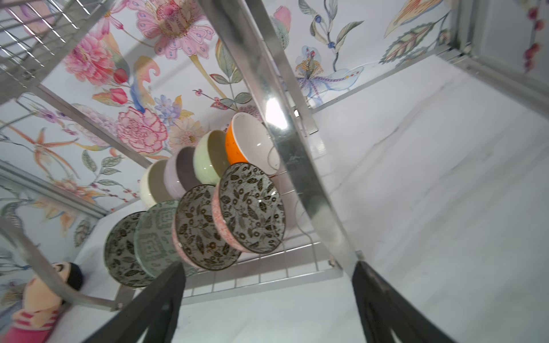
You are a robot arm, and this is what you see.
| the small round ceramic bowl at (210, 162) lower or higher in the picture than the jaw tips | higher |
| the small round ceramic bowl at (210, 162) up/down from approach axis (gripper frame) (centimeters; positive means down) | 4.9 |
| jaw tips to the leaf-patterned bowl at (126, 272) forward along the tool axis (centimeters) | 14.5 |
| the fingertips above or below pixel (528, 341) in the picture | above |
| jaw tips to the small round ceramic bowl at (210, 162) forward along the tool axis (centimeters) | 21.0 |
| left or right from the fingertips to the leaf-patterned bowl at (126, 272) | left |
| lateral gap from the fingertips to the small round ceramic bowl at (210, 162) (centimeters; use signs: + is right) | -8.7 |
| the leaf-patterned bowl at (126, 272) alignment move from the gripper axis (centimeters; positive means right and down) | [-22.7, 20.4] |
